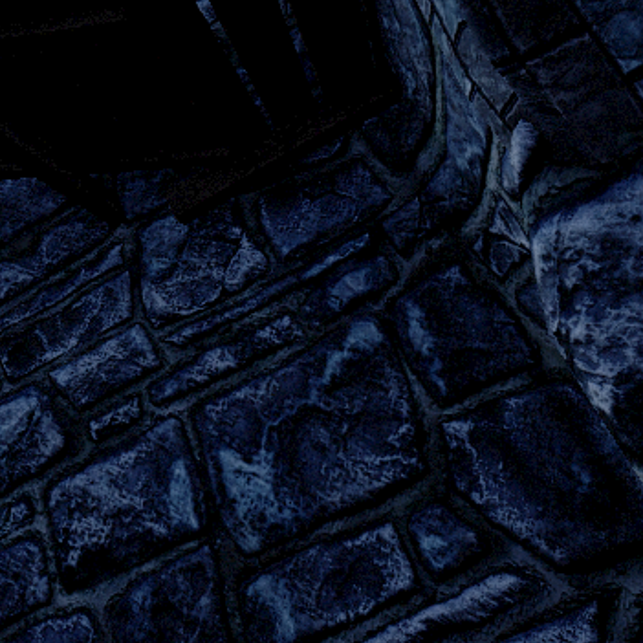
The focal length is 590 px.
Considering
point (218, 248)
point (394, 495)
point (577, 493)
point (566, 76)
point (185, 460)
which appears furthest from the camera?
point (218, 248)

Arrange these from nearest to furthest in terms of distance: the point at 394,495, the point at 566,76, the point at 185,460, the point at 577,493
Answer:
1. the point at 566,76
2. the point at 577,493
3. the point at 394,495
4. the point at 185,460

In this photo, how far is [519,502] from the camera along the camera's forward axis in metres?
2.72

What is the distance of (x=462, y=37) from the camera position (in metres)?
1.48

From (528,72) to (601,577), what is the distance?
2.14 metres

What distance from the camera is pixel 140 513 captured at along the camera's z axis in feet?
10.1

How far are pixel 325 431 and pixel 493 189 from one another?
141 centimetres

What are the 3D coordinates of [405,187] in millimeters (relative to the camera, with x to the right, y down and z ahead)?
(432, -706, 3040)

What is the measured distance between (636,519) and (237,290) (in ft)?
6.91

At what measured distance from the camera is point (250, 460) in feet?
9.90

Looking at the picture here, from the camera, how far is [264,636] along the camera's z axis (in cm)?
284

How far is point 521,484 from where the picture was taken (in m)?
2.74

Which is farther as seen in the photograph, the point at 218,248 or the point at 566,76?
the point at 218,248

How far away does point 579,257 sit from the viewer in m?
1.34

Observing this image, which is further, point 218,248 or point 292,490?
point 218,248

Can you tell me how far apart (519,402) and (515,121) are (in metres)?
1.57

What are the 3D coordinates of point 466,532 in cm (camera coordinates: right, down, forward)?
(64, 93, 275)

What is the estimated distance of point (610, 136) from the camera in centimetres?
133

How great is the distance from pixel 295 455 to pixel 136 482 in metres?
0.89

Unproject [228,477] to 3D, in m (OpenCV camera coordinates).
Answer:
(-0.48, 0.78, 3.03)

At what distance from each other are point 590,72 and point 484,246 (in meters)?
1.39

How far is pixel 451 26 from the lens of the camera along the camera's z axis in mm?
1506
